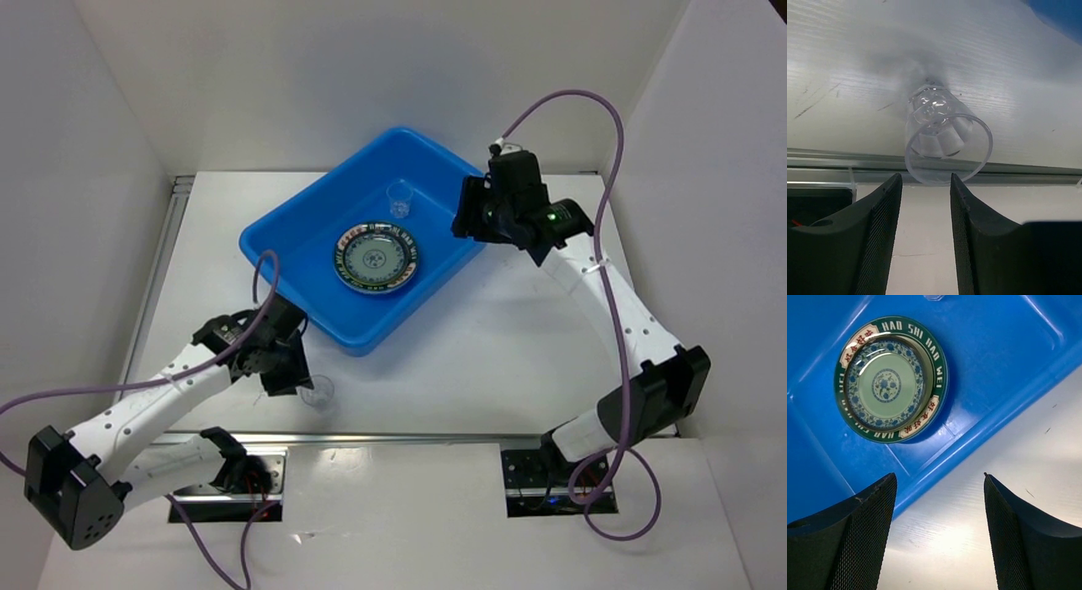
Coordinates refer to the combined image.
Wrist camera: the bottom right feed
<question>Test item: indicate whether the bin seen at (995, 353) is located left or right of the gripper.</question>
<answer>right</answer>
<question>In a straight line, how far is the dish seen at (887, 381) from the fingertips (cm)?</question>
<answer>around 29.4 centimeters</answer>
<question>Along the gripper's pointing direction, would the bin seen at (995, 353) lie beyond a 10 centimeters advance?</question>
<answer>yes</answer>
